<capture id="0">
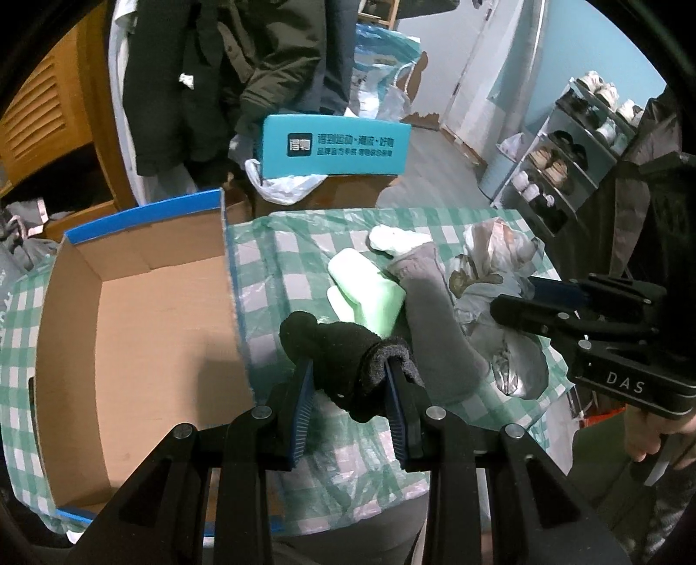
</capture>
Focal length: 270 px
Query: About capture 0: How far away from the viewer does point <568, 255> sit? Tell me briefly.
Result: 726 mm from the camera.
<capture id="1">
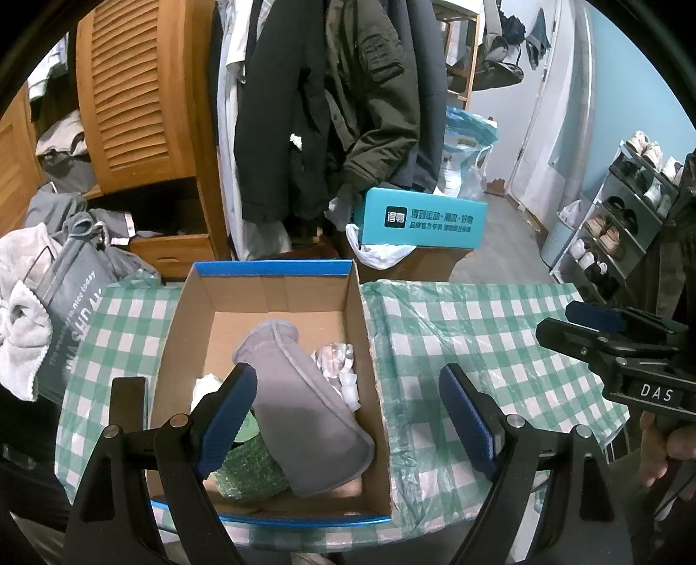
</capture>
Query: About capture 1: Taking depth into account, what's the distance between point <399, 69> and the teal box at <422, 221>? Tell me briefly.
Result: ~366 mm
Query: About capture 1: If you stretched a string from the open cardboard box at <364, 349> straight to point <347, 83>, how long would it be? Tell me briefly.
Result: Around 601 mm, point to point.
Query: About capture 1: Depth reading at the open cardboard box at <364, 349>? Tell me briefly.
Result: It's 287 mm away.
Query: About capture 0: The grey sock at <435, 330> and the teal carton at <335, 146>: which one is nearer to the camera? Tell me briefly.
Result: The grey sock, I think.
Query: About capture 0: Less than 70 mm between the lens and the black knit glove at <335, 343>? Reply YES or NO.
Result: NO
